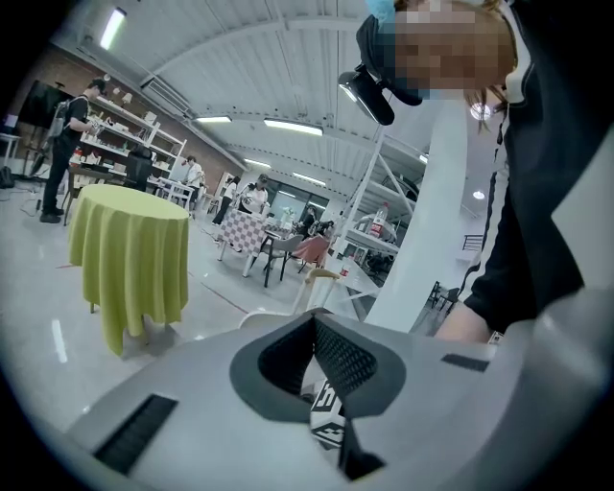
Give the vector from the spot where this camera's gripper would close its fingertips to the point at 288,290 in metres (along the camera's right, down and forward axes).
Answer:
(-0.317, 0.620, 1.823)

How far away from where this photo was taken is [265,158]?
439.7cm

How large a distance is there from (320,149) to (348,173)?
1110mm

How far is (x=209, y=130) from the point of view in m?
3.495

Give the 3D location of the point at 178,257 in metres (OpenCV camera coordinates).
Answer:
(-0.656, 0.078, 0.567)

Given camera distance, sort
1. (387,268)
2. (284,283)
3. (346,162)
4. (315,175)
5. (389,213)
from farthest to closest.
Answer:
1. (315,175)
2. (387,268)
3. (346,162)
4. (284,283)
5. (389,213)

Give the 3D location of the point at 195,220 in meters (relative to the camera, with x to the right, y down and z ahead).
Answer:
(-3.105, -0.592, 3.247)

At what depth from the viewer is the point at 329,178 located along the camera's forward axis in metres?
4.349

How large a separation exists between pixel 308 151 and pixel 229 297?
3.811 meters

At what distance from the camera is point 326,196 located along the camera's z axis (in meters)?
4.515

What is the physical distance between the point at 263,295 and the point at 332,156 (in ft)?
11.473

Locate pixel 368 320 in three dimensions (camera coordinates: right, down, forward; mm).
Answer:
(459, 621, 1001)

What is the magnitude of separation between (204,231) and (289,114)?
3036mm

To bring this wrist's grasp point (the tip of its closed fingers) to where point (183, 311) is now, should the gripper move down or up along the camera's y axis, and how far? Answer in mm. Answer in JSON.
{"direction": "down", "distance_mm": 456}

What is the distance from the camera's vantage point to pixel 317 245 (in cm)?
288.4

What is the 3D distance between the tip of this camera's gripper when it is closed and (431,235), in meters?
1.033

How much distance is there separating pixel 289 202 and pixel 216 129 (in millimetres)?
3473

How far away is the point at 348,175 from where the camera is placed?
397.4cm

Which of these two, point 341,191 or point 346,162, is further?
point 341,191

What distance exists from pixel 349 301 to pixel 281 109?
3.644m

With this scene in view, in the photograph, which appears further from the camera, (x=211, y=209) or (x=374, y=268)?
(x=211, y=209)

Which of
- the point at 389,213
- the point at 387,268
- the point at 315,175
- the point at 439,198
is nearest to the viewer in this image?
the point at 439,198

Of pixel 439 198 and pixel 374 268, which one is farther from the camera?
pixel 374 268

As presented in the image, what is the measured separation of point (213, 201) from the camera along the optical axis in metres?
4.503

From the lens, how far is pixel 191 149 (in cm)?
317.9

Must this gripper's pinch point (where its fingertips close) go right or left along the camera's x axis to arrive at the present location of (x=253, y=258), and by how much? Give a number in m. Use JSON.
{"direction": "left", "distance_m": 0.734}

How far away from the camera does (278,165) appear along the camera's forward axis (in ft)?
14.831
